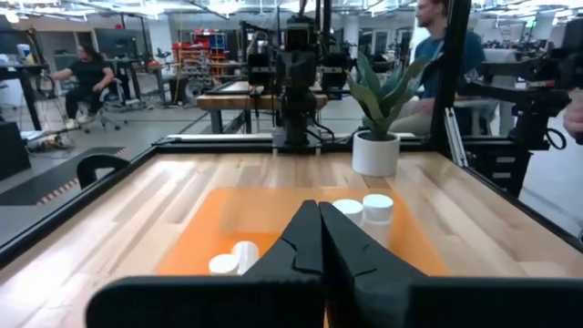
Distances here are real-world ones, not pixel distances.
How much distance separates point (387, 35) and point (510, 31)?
132.2 cm

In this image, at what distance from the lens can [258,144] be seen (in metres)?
0.776

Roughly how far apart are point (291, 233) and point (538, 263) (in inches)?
16.80

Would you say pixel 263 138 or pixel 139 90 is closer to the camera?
pixel 263 138

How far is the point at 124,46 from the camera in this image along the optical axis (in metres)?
4.418

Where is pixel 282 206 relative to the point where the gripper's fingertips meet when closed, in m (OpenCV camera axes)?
(-0.025, 0.037, 0.308)

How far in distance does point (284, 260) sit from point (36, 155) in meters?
4.447

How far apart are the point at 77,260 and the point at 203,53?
4.282 m

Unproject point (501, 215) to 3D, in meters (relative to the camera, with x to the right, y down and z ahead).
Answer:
(0.326, 0.076, 0.458)

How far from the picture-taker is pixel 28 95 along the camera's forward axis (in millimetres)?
3508

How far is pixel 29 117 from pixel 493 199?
4726mm

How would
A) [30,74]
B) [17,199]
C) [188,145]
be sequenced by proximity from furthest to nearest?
[30,74] > [17,199] > [188,145]

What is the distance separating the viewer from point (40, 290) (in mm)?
333

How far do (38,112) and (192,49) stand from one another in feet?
6.881

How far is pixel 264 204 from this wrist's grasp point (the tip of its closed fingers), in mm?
315

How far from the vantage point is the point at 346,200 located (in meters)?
0.363

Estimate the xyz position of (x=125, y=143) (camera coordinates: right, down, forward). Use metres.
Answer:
(-1.914, -0.264, 3.332)

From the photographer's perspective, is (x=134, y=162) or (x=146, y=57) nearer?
(x=134, y=162)

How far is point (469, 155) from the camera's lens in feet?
2.215

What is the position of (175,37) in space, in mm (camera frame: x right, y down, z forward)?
(-1779, -1940, 4409)

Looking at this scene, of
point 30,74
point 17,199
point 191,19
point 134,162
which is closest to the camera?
point 134,162

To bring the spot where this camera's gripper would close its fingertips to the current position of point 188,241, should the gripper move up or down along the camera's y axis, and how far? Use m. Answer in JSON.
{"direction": "down", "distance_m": 0.063}

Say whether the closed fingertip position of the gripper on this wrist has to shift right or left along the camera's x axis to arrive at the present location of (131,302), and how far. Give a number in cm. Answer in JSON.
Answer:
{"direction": "left", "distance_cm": 2.9}

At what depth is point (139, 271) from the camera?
35.9 centimetres

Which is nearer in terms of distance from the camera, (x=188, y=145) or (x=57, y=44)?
(x=188, y=145)

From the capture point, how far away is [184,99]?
4.474 metres

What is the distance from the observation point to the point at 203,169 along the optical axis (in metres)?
0.660
